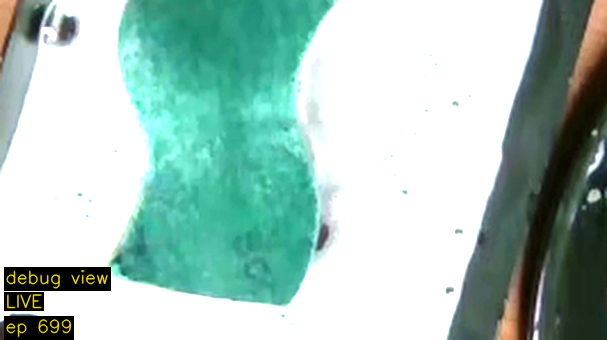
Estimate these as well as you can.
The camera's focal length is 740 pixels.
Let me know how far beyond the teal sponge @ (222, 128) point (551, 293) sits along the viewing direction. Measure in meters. approx. 0.045 metres
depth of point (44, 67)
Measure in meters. approx. 0.257 metres
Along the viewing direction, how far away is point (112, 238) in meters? approx. 0.269 metres
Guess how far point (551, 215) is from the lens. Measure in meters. approx. 0.298 metres
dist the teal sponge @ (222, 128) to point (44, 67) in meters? approx. 0.065 metres
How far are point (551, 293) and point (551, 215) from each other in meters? approx. 0.031 metres
